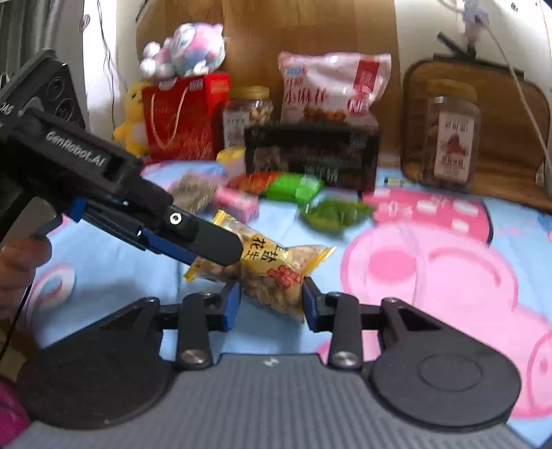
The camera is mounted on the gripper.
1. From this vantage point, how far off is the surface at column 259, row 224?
Its depth is about 27.3 cm.
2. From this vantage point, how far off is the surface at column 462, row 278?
Its depth is about 16.8 cm.
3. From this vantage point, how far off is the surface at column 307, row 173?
Its depth is about 36.7 cm.
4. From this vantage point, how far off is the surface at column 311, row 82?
Its depth is about 44.9 cm.
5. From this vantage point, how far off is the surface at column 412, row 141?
Its depth is about 46.1 cm.
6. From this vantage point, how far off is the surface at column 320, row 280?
Its depth is about 19.0 cm.
